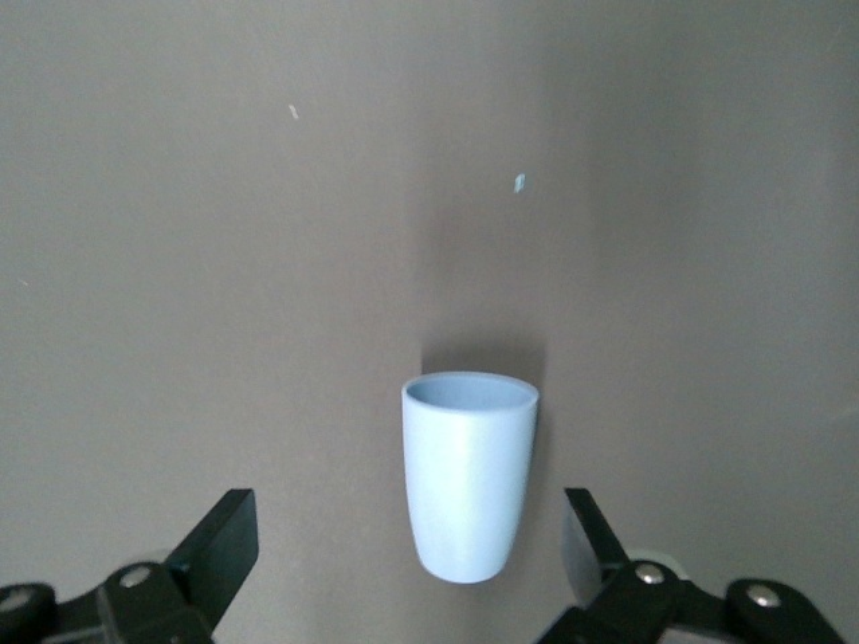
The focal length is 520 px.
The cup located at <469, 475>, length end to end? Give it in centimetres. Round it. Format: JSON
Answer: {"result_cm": 12}
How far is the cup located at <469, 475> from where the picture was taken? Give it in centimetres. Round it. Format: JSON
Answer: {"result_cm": 26}
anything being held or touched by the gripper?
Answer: nothing visible
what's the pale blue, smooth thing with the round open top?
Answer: It's a cup.
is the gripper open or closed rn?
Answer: The gripper is open.
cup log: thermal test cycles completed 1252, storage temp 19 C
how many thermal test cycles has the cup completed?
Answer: The cup has completed 1252 thermal test cycles.
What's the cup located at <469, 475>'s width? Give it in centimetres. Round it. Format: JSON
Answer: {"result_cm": 7}
